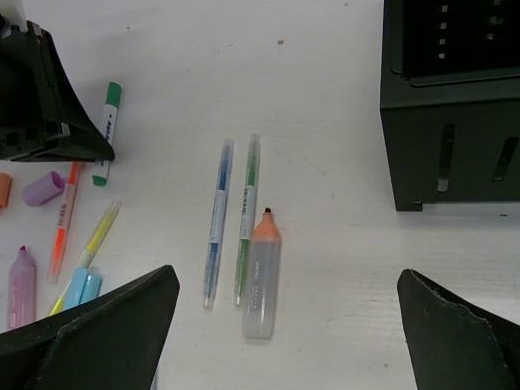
- How long would the orange marker at <261, 286> be if I held it up to a ruler?
A. 5.6 cm
B. 10.3 cm
- B.
- I'm curious how wide the purple cap at <48, 186> is.
A. 2.5 cm
B. 1.3 cm
- A.
- Before the grasp: does the orange marker at <261, 286> fit within a 1 cm grip aperture?
A. No
B. Yes
- A.
- Actual length of the purple cap at <48, 186>, please.
A. 4.3 cm
B. 8.8 cm
- A.
- What's the z-distance of the orange marker at <261, 286> from the camera?
A. 6.9 cm
B. 30.0 cm
C. 62.4 cm
D. 14.4 cm
- B.
